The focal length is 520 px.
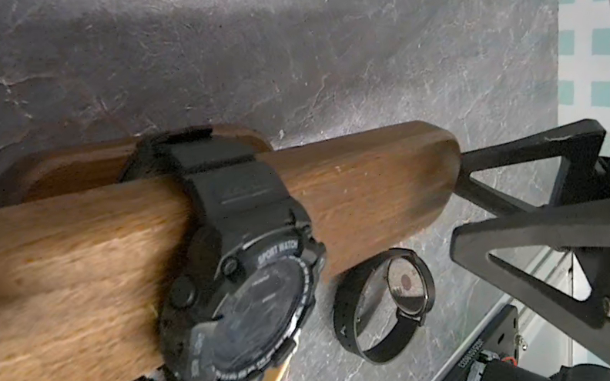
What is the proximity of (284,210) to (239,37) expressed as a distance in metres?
0.132

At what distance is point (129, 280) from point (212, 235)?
0.074 ft

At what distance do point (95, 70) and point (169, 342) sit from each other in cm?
11.5

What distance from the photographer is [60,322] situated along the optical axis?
0.118m

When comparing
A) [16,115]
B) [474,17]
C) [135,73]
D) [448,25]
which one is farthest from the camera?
[474,17]

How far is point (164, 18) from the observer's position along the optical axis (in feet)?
0.718

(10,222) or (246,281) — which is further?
(246,281)

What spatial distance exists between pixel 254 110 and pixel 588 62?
0.541 metres

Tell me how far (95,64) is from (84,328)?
113 mm

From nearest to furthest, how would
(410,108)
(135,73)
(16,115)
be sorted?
(16,115) → (135,73) → (410,108)

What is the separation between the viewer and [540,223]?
0.214m

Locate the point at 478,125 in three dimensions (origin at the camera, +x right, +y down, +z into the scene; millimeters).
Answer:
(156, -57, 469)

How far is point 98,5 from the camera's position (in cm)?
19.7

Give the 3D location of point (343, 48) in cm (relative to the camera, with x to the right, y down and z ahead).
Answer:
(2.4, -8.3, 31.3)

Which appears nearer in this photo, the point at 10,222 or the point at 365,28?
the point at 10,222

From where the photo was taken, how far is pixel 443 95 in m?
0.413

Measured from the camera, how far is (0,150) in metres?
0.179

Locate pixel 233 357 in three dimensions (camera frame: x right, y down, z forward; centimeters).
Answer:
(-2.0, 4.2, 14.5)

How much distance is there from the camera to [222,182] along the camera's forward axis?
0.142 metres

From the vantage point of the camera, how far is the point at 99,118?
204mm

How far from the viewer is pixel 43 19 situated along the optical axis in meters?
0.183

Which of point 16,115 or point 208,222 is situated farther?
point 16,115
